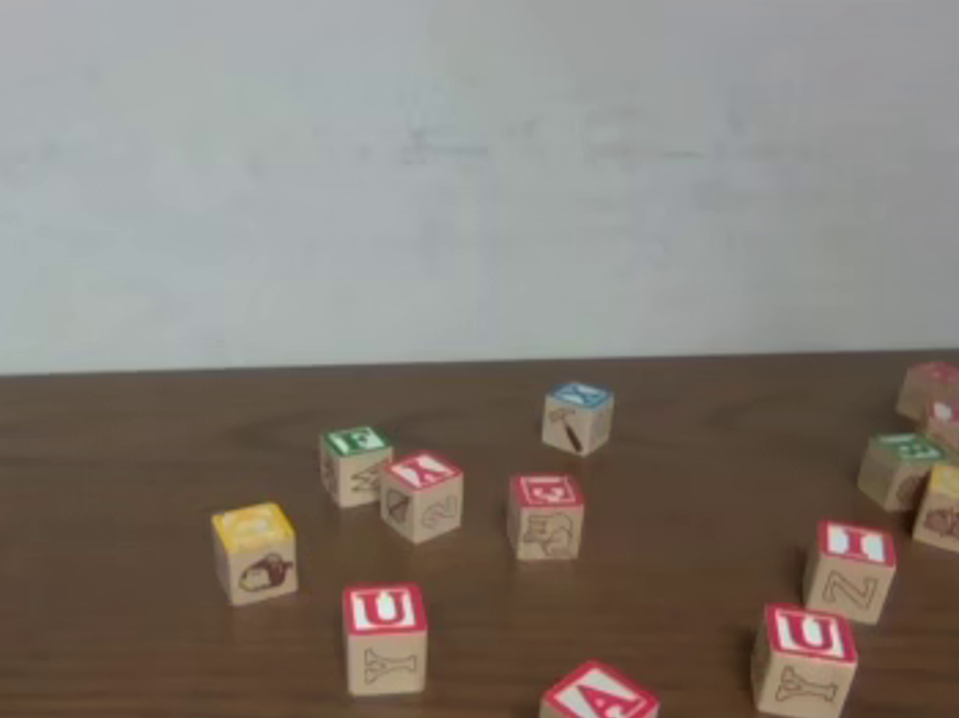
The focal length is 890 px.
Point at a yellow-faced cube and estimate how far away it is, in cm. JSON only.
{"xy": [256, 538], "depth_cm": 38.9}
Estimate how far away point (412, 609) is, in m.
0.346
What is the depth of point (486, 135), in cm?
55.9
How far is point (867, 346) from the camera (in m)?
0.656
